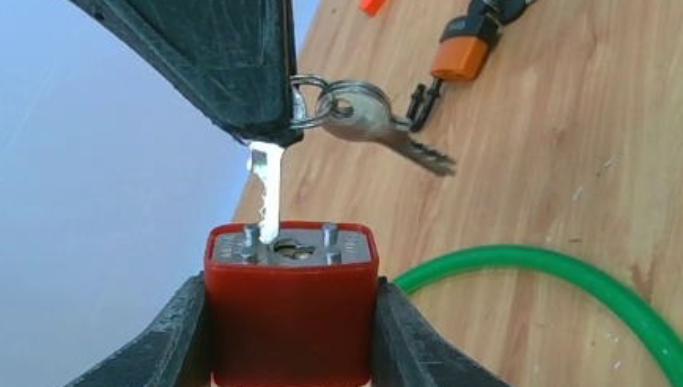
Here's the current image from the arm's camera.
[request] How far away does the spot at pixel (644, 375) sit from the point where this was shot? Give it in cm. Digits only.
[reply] 26.5
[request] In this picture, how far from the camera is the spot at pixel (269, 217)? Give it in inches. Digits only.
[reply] 5.3
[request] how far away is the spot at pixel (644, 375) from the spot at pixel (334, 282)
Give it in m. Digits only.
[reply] 0.190
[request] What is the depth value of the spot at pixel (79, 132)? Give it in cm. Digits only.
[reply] 69.2
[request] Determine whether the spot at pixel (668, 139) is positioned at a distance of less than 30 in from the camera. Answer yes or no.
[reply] yes
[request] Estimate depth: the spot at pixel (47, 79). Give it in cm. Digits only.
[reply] 68.5
